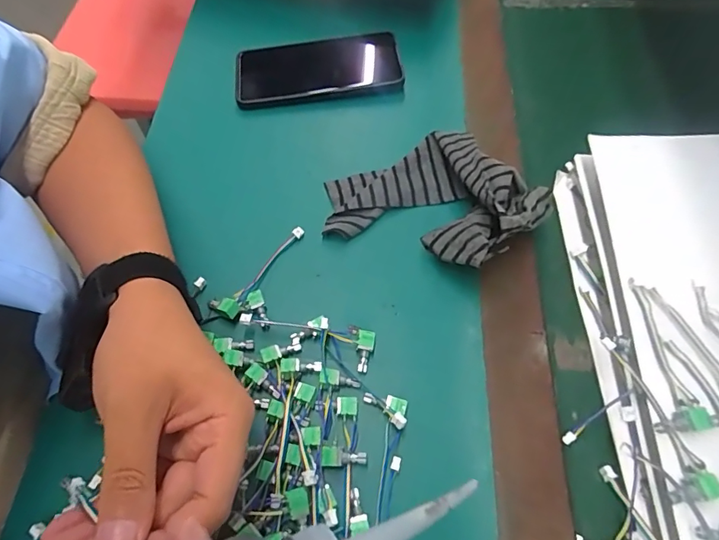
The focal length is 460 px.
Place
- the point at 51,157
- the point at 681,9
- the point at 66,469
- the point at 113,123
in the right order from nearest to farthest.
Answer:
1. the point at 66,469
2. the point at 51,157
3. the point at 113,123
4. the point at 681,9

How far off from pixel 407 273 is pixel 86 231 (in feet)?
0.797

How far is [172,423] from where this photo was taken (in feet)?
0.699

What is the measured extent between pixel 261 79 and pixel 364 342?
293mm

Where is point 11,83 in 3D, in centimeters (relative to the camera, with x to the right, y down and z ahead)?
(-23.1, -12.4, 28.4)

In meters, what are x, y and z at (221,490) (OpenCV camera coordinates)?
(-0.061, 0.097, 0.198)

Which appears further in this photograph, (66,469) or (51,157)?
(51,157)

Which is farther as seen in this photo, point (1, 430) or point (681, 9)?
point (681, 9)

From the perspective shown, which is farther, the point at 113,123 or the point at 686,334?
the point at 113,123

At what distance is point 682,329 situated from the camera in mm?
306

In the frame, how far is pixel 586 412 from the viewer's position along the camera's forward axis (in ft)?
1.090

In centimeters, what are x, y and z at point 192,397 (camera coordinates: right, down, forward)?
(-8.0, 6.1, 21.4)

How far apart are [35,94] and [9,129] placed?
0.032 meters

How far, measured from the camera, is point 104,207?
326 mm

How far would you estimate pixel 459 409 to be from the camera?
31.5 cm

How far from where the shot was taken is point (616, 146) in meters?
0.370

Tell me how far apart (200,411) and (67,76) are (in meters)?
0.278

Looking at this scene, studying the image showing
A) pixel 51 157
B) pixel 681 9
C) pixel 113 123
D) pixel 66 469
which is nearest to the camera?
pixel 66 469

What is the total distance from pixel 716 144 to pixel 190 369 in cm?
40.8

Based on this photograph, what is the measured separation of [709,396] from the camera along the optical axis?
0.945 feet

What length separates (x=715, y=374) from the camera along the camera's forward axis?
0.966ft

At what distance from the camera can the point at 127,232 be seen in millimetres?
327
